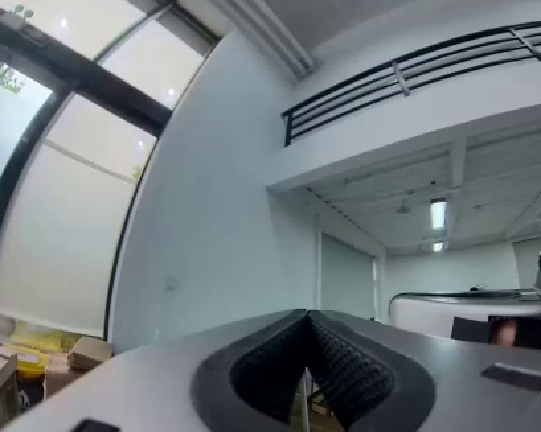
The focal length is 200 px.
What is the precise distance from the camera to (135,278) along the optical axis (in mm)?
1212

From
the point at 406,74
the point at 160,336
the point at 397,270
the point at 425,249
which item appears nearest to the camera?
the point at 160,336

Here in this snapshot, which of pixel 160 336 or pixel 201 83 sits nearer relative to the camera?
pixel 160 336

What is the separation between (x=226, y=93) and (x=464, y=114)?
2.274m

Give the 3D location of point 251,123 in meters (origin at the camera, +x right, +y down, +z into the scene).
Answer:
(-0.240, -1.096, 2.264)

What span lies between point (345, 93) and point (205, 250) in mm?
2281

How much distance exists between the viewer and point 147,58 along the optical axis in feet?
5.408

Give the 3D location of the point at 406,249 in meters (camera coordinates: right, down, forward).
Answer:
(4.268, 1.079, 5.372)

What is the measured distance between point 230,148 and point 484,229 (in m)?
5.700

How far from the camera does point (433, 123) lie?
3.701ft

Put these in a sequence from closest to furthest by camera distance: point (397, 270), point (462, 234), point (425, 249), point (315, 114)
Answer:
1. point (315, 114)
2. point (462, 234)
3. point (425, 249)
4. point (397, 270)

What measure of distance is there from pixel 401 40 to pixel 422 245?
517.2 centimetres

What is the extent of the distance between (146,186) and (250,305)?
137.7 cm

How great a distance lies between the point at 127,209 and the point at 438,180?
339.0 cm

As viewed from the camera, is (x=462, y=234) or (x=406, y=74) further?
(x=462, y=234)

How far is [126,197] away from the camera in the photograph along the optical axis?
1.498 meters

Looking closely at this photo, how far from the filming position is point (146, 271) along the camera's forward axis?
4.176ft

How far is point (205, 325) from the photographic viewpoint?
150.4 cm

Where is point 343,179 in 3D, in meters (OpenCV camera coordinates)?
(0.920, -0.479, 2.407)

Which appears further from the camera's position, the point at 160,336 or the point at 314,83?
the point at 314,83

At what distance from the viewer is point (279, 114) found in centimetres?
271.0

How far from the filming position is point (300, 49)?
262.2 cm

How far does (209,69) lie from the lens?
186.6 centimetres
